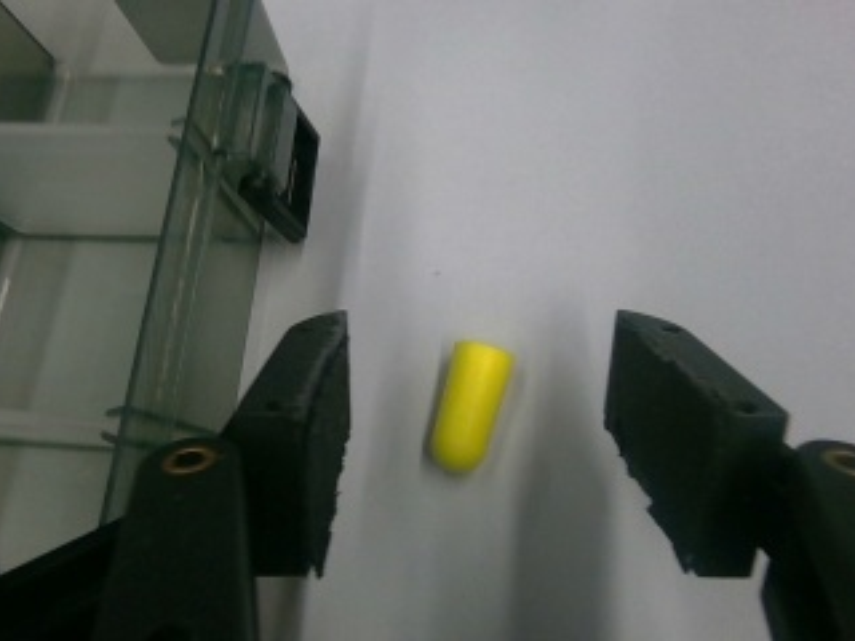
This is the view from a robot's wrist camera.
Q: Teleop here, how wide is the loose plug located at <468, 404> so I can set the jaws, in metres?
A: 0.011 metres
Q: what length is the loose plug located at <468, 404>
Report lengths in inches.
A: 1.0 inches
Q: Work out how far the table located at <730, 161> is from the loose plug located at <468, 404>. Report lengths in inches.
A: 3.4 inches
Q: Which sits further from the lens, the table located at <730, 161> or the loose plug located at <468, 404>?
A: The table
